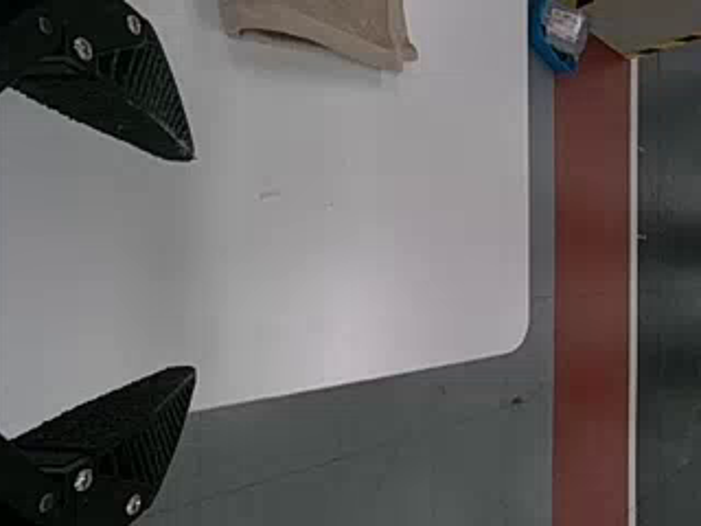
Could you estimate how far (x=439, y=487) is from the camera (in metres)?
1.606

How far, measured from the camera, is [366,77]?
37.9cm

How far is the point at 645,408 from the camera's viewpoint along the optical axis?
2.706 metres

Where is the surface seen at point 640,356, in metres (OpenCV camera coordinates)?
(1.699, 0.546, 2.681)

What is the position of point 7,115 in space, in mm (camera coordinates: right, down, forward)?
(-168, -73, 241)

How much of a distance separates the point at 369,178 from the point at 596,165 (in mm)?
2351

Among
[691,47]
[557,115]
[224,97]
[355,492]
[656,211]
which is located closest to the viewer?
[224,97]

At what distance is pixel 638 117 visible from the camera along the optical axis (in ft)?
8.750

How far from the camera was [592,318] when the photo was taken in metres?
2.307

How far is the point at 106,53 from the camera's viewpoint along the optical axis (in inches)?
5.40

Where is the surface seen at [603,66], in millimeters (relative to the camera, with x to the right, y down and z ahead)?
(1322, -1024, 2397)

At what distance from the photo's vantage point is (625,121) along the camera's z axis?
256.5 centimetres

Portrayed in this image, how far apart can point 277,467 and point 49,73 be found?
49.12 inches

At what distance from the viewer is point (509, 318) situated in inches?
19.40

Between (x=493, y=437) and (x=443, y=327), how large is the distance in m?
1.563

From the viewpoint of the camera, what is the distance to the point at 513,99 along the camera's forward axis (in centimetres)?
50.1

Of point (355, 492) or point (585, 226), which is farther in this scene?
point (585, 226)

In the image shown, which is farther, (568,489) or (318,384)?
(568,489)

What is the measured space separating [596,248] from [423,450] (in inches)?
56.79

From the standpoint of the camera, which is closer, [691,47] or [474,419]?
[474,419]

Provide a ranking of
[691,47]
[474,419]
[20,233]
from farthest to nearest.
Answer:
[691,47] > [474,419] > [20,233]

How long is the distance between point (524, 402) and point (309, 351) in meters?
1.819

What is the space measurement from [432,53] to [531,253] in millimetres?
1685
